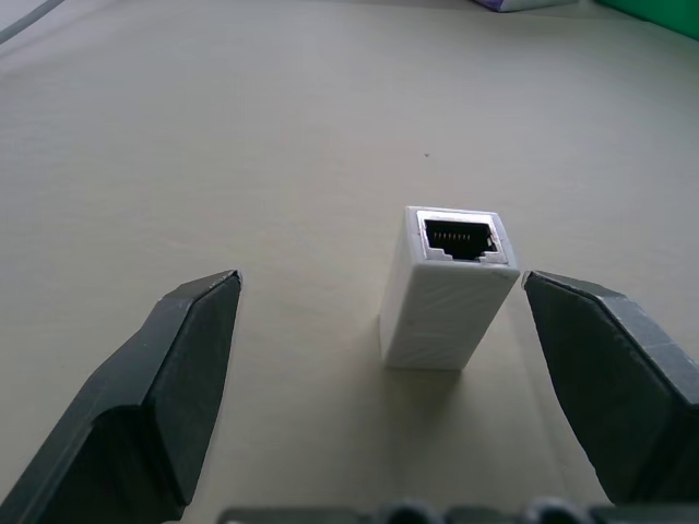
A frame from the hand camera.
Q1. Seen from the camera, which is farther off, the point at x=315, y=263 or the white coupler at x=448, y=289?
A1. Checking the point at x=315, y=263 against the white coupler at x=448, y=289, the farther from the camera turns out to be the point at x=315, y=263.

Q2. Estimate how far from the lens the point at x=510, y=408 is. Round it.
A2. The point at x=510, y=408 appears at a camera distance of 11 centimeters.

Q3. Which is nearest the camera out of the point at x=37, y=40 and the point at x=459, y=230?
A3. Weighing the point at x=37, y=40 against the point at x=459, y=230 for camera distance, the nearer is the point at x=459, y=230.

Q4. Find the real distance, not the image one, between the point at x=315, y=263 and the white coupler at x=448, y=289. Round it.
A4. As the crow flies, the point at x=315, y=263 to the white coupler at x=448, y=289 is 5 centimeters.

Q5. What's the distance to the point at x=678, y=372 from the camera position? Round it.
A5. The camera sees the point at x=678, y=372 at a depth of 6 centimeters.

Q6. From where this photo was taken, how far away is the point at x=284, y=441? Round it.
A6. The point at x=284, y=441 lies at roughly 9 centimeters from the camera.

